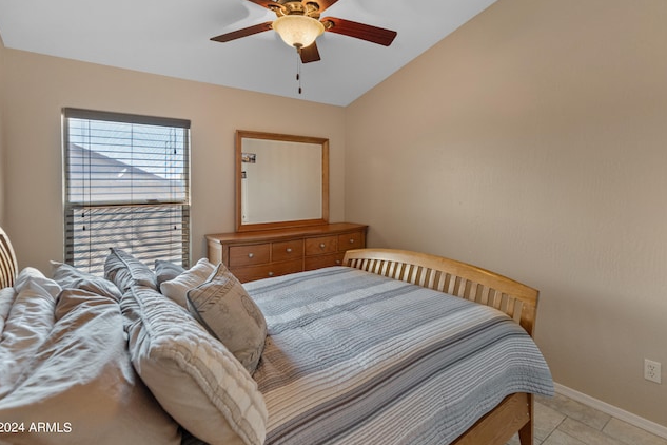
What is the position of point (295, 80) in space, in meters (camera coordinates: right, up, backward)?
(-0.37, 1.38, -3.29)

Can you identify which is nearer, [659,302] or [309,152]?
[659,302]

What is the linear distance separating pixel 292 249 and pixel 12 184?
81.5 inches

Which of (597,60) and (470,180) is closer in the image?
(597,60)

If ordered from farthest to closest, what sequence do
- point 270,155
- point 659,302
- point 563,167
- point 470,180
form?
point 270,155
point 470,180
point 563,167
point 659,302

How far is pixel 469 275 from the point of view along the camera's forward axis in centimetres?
202

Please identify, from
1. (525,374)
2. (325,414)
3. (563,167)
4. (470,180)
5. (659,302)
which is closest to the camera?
(325,414)

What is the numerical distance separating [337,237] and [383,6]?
2060mm

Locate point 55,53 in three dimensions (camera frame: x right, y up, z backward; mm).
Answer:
(-1915, 1164, -2320)

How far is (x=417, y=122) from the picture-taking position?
324 centimetres

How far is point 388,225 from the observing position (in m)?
3.58

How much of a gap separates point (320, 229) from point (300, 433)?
2.67m

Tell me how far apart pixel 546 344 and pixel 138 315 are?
262 cm

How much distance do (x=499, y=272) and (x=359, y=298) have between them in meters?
1.40

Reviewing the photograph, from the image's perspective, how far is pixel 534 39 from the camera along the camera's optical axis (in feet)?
7.86

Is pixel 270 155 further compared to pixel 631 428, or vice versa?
pixel 270 155

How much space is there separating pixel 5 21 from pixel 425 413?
10.1 ft

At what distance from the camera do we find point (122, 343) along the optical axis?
0.93 meters

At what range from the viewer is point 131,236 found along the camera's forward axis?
2.74 m

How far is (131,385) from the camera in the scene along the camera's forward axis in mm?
795

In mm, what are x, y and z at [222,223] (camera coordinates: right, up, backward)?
(-1048, -5, -3192)

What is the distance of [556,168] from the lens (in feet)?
7.62

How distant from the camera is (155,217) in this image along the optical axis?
2.85 metres
